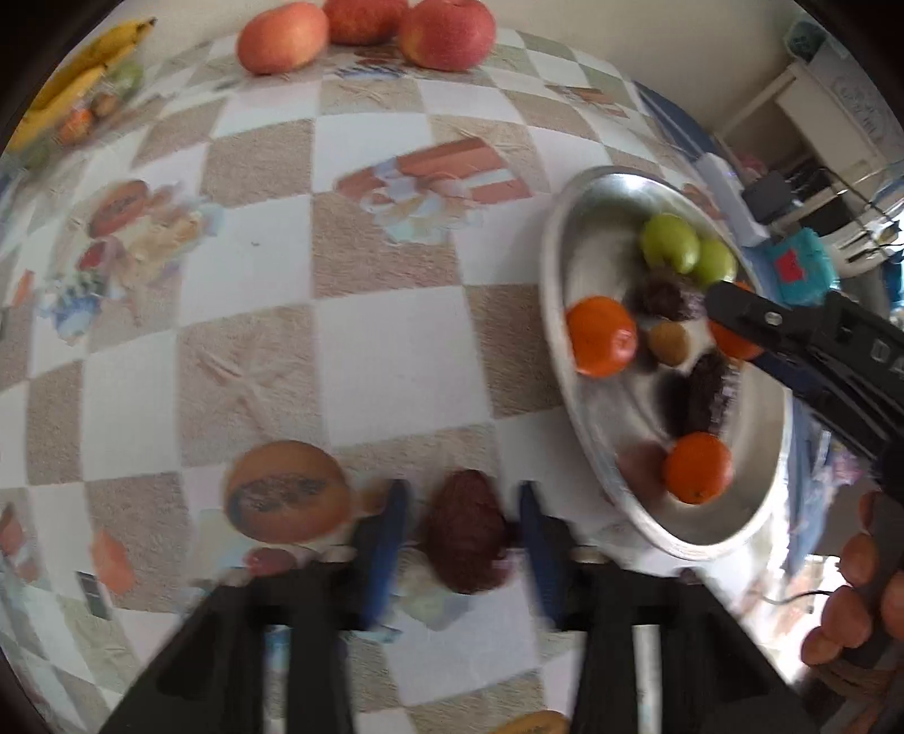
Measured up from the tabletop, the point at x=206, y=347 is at 0 centimetres.
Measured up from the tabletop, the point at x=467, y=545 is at 2 centimetres.
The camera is 13 centimetres above the tabletop.
